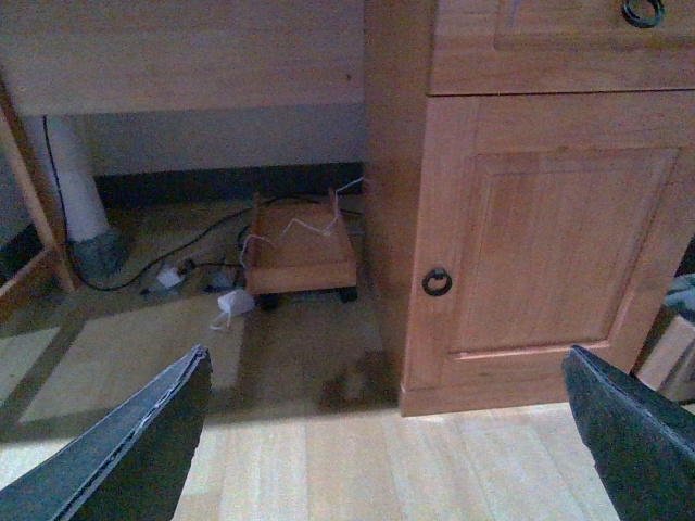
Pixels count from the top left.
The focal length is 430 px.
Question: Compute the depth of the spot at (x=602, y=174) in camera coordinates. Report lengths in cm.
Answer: 54.3 cm.

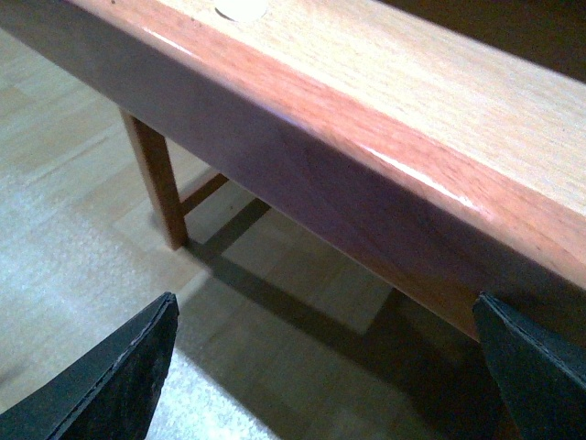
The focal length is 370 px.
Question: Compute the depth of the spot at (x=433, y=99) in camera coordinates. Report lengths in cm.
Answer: 15.2 cm.

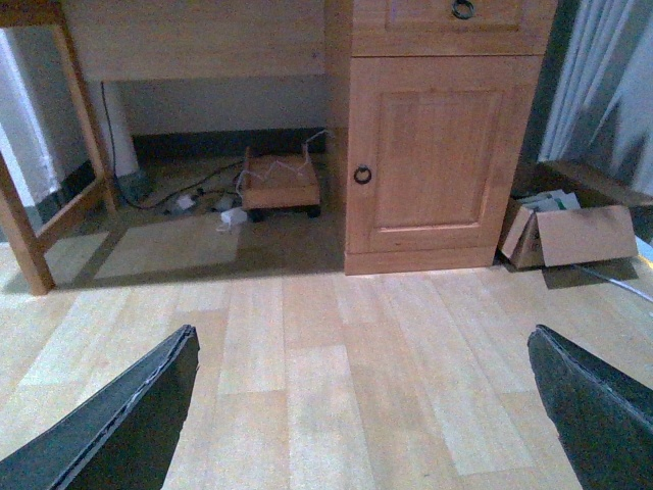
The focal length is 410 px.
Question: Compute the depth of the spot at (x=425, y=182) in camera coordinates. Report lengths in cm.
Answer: 95.1 cm.

